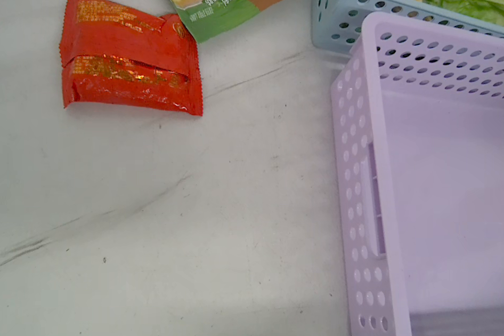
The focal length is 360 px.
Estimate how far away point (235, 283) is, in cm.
26.5
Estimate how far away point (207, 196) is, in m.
0.273
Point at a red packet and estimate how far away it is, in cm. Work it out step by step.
Pixel: (130, 55)
Endpoints: (129, 104), (135, 10)
Span in the image = sqrt((135 - 129)^2 + (104 - 10)^2) = 94 px
Physical span: about 7.0 cm
Distance from the camera = focal length * physical span / span in the image = 360 * 7.0 / 94 = 26.8 cm
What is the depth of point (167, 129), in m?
0.276
